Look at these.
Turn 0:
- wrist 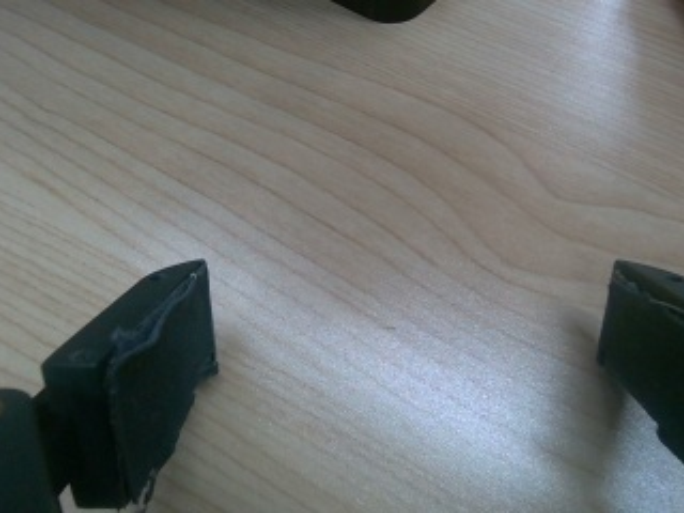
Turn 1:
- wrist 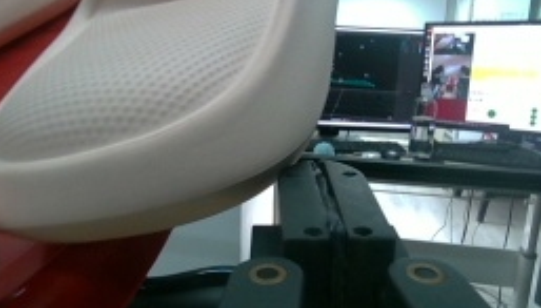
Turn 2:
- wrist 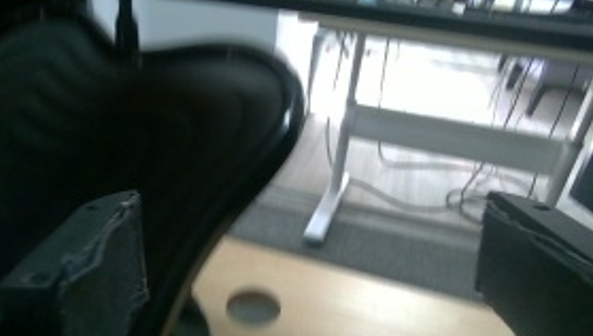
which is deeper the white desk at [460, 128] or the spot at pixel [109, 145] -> the white desk at [460, 128]
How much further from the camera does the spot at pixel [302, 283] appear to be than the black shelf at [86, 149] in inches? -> 6 inches
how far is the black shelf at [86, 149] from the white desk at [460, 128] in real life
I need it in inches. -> 62 inches
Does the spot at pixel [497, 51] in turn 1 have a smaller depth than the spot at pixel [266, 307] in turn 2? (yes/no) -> no
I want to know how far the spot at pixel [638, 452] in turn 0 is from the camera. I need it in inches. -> 4 inches
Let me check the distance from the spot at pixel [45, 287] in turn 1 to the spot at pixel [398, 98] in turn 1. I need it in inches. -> 64 inches
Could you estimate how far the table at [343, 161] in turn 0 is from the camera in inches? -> 5 inches
